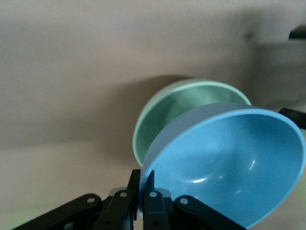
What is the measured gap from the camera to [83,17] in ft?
0.57

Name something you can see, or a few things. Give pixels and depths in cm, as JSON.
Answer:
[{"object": "green bowl", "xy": [167, 113], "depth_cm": 22.8}]

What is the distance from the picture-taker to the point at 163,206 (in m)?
0.10

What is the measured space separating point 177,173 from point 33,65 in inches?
7.21

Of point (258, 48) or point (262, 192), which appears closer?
point (262, 192)

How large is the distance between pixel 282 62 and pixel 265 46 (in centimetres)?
3.5

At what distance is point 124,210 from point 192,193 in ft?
0.36

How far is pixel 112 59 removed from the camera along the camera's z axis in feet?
0.64

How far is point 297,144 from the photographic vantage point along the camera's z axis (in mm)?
139

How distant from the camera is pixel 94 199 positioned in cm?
11.2

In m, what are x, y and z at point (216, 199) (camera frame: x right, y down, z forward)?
(0.062, 0.084, 0.186)

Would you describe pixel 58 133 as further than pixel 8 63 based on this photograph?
Yes

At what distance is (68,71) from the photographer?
19.6 cm

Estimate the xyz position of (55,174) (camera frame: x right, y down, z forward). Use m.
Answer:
(-0.144, 0.083, 0.266)

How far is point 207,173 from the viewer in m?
0.19

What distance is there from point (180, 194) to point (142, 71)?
13.5 cm

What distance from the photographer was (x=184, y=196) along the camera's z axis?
0.375 feet

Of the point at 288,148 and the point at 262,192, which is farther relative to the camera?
the point at 262,192
